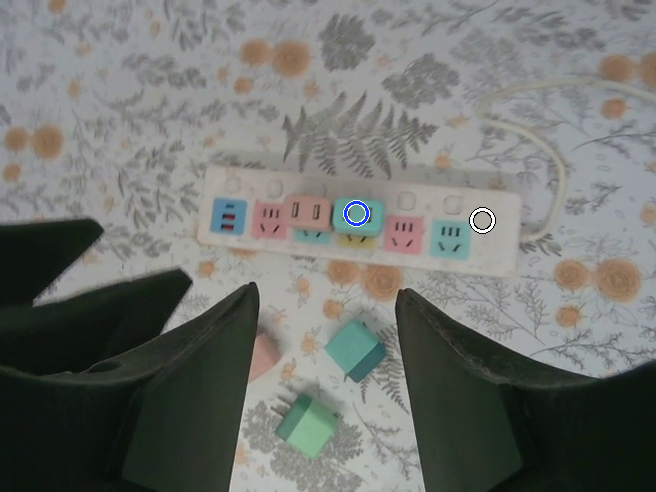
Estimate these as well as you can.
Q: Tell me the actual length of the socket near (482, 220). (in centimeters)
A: 29.8 cm
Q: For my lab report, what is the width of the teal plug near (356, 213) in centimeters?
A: 4.0 cm
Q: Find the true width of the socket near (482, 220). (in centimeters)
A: 7.6 cm
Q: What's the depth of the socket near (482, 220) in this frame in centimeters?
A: 36.0 cm
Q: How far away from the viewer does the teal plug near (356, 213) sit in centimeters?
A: 33.0 cm
